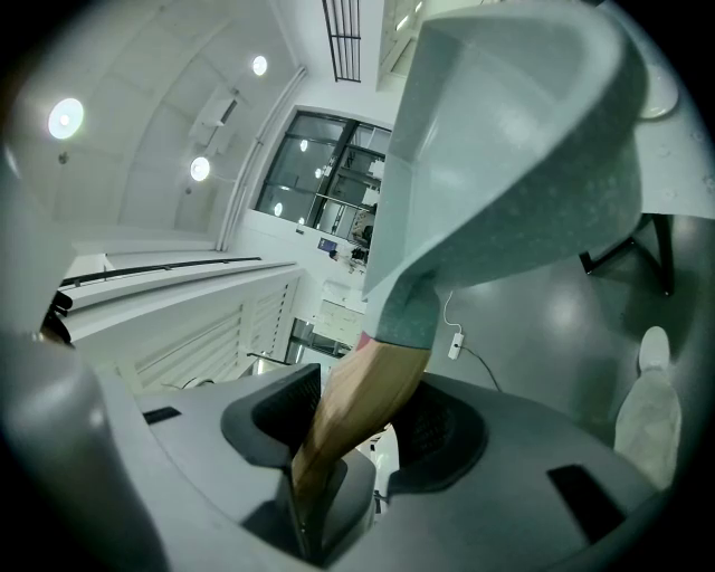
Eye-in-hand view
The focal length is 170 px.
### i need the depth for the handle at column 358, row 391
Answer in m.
It's about 0.06 m away.

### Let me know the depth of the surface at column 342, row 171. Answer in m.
Somewhere near 3.90 m.

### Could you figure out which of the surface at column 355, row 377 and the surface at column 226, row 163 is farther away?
The surface at column 226, row 163, I'd say.

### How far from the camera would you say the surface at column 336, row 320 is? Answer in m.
3.77 m or so.

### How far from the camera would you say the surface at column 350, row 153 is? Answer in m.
3.81 m, roughly.

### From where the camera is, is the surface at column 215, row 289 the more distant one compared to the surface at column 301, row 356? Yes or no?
No.

